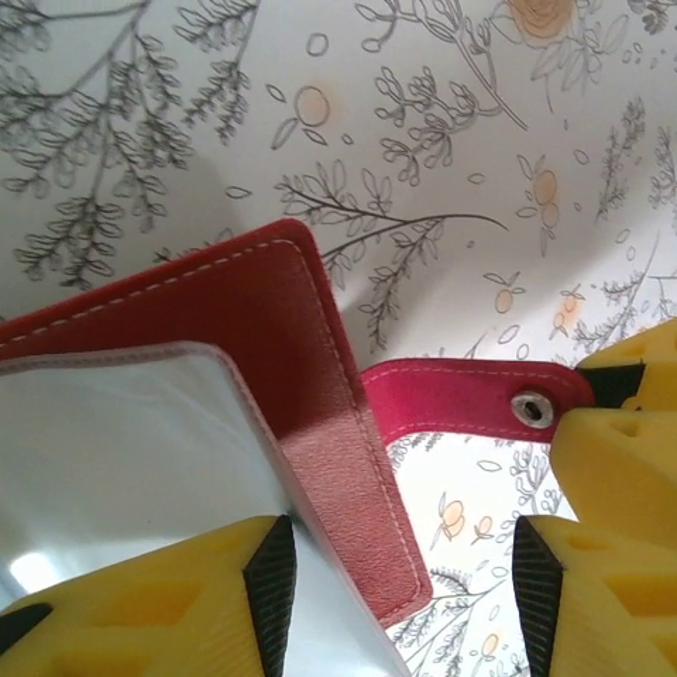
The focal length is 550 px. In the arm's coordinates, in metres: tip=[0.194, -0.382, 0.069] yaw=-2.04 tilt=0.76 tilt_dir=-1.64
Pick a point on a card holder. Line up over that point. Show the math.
Card holder: pixel (299, 353)
Going straight down, the gripper lands at: (307, 483)
Error right in the image: about -0.002 m
Error up in the image: about 0.029 m
Image right, in the arm's axes = (cos(yaw), sin(yaw)) = (cos(-2.04), sin(-2.04)) = (-0.452, -0.892)
Image up, in the arm's axes = (-sin(yaw), cos(yaw)) = (0.892, -0.452)
Move = error right * image right + error up * image up = -0.002 * (-0.452, -0.892) + 0.029 * (0.892, -0.452) = (0.027, -0.011) m
Target = tip + move = (0.194, -0.382) + (0.027, -0.011) = (0.221, -0.393) m
Length of the move = sqrt(0.027^2 + (-0.011)^2) = 0.029 m
Lined up before the move (within 0.02 m)? 0.029 >= 0.02, so no
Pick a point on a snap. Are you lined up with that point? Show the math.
Snap: pixel (533, 409)
Going straight down, the gripper lands at: (307, 483)
Error right in the image: about 0.042 m
Error up in the image: about 0.013 m
Image right, in the arm's axes = (cos(yaw), sin(yaw)) = (cos(-2.04), sin(-2.04)) = (-0.452, -0.892)
Image up, in the arm's axes = (-sin(yaw), cos(yaw)) = (0.892, -0.452)
Move = error right * image right + error up * image up = 0.042 * (-0.452, -0.892) + 0.013 * (0.892, -0.452) = (-0.007, -0.043) m
Target = tip + move = (0.194, -0.382) + (-0.007, -0.043) = (0.187, -0.425) m
Length of the move = sqrt((-0.007)^2 + (-0.043)^2) = 0.044 m
Lined up (within 0.02 m)? 0.044 >= 0.02, so no
